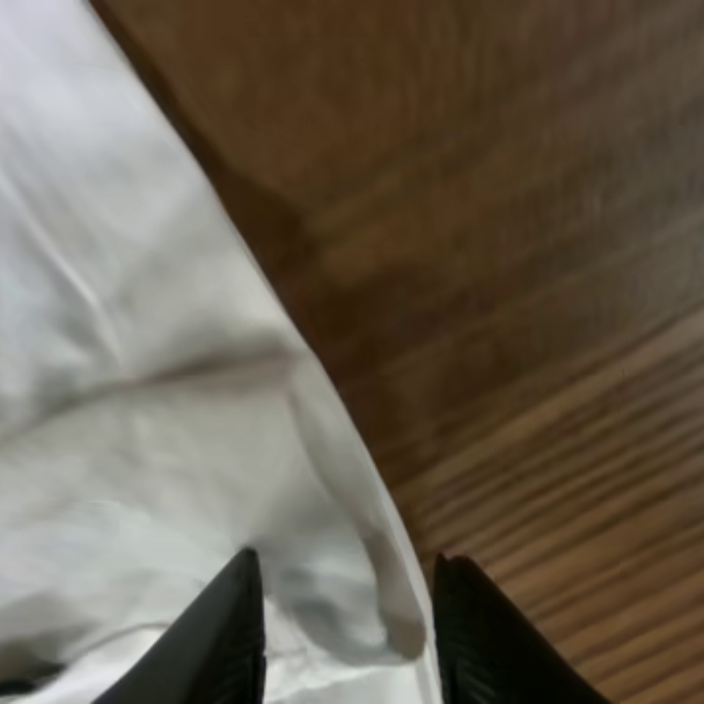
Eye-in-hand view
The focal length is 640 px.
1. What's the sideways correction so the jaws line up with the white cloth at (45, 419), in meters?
left by 0.054 meters
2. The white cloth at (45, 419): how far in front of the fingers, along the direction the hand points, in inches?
around 0.8 inches
